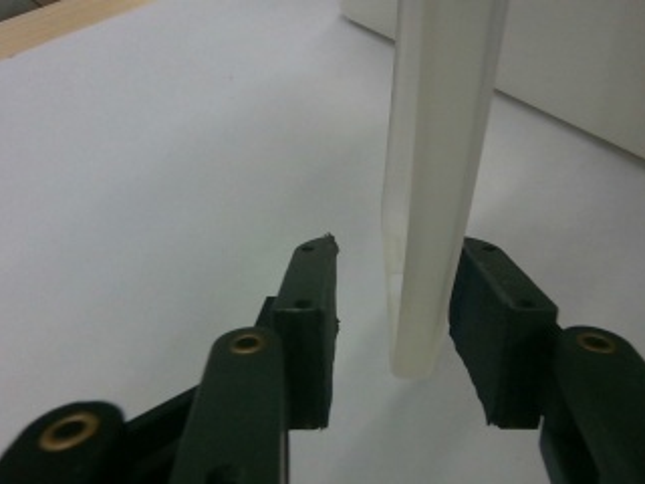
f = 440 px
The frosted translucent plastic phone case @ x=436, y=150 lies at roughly 2.5 in from the camera.
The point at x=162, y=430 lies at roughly 2.7 in from the camera.
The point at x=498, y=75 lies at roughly 10.2 in from the camera.
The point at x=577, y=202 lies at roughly 8.7 in from the camera.
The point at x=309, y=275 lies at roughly 3.5 in from the camera.
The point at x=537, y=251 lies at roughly 8.0 in from the camera.
